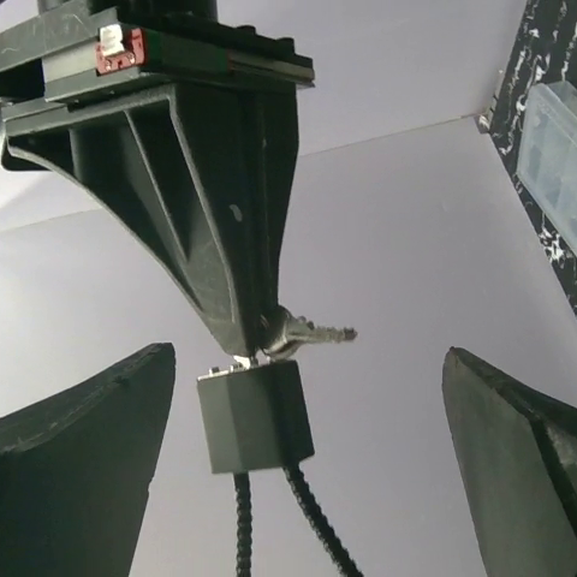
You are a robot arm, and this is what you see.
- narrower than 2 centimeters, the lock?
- no
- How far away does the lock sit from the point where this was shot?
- 15.4 centimeters
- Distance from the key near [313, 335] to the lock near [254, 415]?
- 2.9 centimeters
